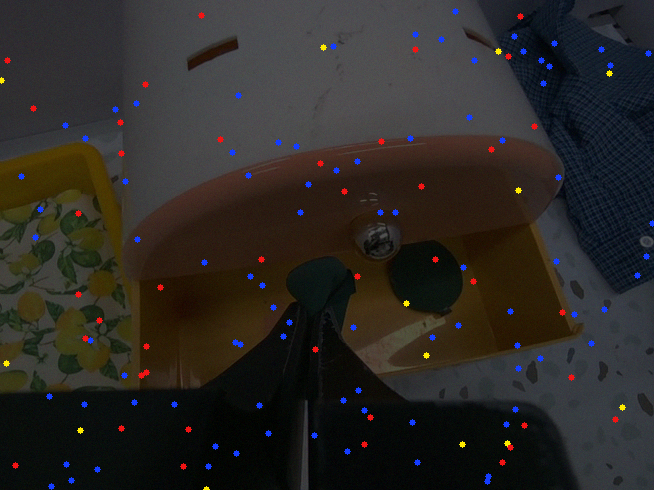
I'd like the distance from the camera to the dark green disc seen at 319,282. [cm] 13.8 centimeters
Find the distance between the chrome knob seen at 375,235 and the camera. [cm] 16.3 centimeters
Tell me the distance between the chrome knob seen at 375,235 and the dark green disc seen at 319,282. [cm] 3.7 centimeters
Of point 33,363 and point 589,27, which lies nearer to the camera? point 33,363
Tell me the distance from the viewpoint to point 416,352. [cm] 26.4 centimeters
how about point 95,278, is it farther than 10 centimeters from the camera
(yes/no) yes
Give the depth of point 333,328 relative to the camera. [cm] 11.5 centimeters
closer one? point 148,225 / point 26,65 point 148,225
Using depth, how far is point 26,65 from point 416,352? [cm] 39.7 centimeters
